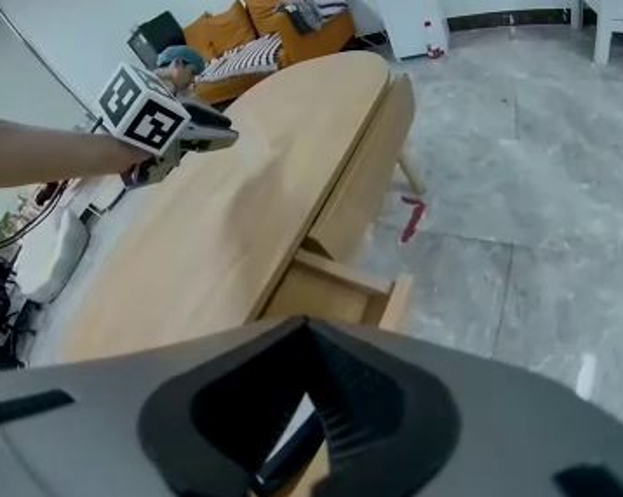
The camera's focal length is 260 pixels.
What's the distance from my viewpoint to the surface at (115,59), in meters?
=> 1.912 meters
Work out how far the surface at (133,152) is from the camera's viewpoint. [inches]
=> 10.6 inches
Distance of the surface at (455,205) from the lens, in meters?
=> 0.695 meters
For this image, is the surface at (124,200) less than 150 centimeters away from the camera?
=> nope
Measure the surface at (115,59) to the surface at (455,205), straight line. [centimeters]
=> 330.4 centimeters
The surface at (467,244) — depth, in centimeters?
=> 63.3 centimeters
